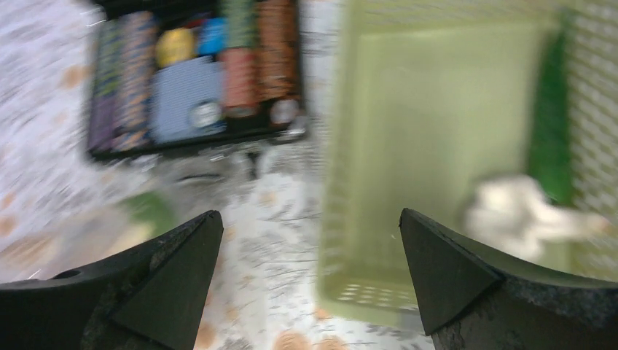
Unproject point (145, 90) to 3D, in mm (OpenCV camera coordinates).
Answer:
(-206, -108, 386)

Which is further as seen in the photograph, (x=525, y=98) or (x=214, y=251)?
(x=525, y=98)

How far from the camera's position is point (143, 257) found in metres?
0.09

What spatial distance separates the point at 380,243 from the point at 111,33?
430 mm

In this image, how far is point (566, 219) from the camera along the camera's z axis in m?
0.24

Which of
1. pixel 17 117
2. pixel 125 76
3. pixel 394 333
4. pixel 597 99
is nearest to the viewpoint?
pixel 597 99

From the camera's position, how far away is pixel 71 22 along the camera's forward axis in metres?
0.50

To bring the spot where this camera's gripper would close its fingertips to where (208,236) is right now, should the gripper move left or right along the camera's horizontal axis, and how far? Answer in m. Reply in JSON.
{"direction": "left", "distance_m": 0.043}

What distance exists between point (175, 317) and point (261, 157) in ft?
0.89

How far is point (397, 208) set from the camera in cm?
31.3

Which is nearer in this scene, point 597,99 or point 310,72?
point 597,99

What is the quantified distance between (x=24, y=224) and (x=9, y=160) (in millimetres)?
112

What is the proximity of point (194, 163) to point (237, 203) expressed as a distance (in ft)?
0.27

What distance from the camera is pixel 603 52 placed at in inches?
9.28

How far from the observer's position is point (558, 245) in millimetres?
257

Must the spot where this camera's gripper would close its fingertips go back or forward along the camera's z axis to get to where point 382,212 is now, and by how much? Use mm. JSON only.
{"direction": "forward", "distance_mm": 167}

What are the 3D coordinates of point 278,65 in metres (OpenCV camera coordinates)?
(-0.035, -0.119, 0.333)

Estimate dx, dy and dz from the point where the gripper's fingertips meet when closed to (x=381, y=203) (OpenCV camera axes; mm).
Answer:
(71, 7, 169)

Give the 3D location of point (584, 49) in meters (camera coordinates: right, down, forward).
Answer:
(0.226, -0.107, 0.258)

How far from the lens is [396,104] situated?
0.33m

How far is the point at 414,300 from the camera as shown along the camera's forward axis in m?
0.26

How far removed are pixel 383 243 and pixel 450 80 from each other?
17.8 cm

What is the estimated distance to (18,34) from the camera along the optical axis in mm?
535

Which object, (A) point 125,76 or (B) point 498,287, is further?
(A) point 125,76

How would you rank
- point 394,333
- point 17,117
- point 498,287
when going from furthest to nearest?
1. point 17,117
2. point 394,333
3. point 498,287

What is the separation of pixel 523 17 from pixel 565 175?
0.17m

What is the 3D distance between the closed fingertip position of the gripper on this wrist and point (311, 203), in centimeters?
19.1
